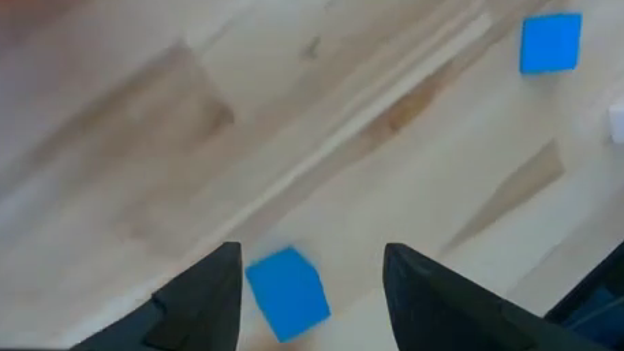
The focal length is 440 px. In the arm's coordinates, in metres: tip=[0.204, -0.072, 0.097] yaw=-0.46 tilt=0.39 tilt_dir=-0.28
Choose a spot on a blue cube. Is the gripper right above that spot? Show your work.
Blue cube: pixel (288, 295)
Going straight down, the gripper lands at: (207, 163)
Offset right in the picture ≈ 0.036 m
Offset up in the picture ≈ -0.073 m
Picture right, in the arm's axes = (cos(yaw), sin(yaw)) = (cos(-0.46), sin(-0.46)) = (0.896, -0.444)
Picture up, in the arm's axes = (-sin(yaw), cos(yaw)) = (0.444, 0.896)
Move = offset right × picture right + offset up × picture up = 0.036 × (0.896, -0.444) + (-0.073) × (0.444, 0.896) = (0.000, -0.081) m
Target = tip + move = (0.204, -0.072) + (0.000, -0.081) = (0.204, -0.153) m
Length of the move = √(0.000² + (-0.081)²) = 0.081 m
Lined up (within 0.02 m)? 0.081 ≥ 0.02, so no
